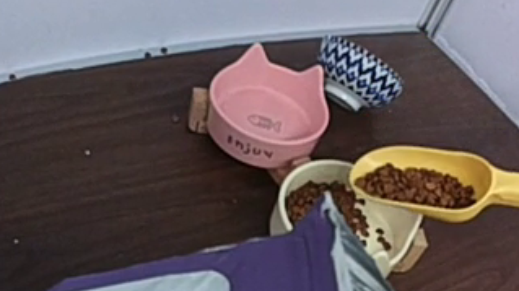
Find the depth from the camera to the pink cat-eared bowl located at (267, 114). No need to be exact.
It's about 58 centimetres away.
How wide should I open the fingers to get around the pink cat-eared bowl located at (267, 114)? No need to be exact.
About 13 centimetres.
